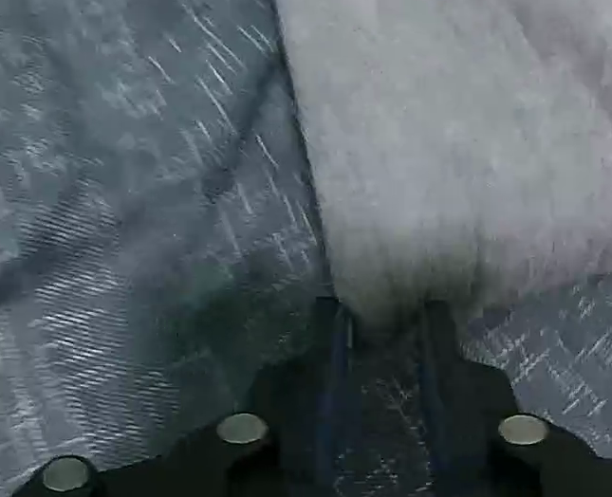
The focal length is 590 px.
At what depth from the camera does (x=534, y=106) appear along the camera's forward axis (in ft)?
0.436

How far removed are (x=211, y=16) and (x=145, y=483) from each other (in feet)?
0.430

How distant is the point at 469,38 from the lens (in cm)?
13.4

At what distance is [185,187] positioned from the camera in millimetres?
148

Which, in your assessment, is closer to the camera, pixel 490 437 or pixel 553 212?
pixel 490 437

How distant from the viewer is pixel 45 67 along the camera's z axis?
149 millimetres

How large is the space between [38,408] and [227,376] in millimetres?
48

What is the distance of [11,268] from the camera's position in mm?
136

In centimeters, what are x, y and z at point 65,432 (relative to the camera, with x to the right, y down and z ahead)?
(-5.8, 4.5, 12.9)

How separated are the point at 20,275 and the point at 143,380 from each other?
0.133 feet

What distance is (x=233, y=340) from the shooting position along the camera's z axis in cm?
14.0

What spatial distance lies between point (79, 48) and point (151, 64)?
0.022 meters

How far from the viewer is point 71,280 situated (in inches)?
5.46

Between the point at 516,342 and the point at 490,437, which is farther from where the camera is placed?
the point at 516,342

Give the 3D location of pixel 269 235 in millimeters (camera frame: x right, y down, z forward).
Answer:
(-9, -3, 148)

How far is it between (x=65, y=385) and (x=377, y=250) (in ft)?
0.266

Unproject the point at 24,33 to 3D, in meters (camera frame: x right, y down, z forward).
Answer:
(-0.084, -0.059, 0.150)

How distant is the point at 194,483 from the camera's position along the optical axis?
72 mm

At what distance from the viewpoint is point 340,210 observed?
0.431ft

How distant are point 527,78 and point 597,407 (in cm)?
8.8

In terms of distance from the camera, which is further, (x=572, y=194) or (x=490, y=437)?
(x=572, y=194)
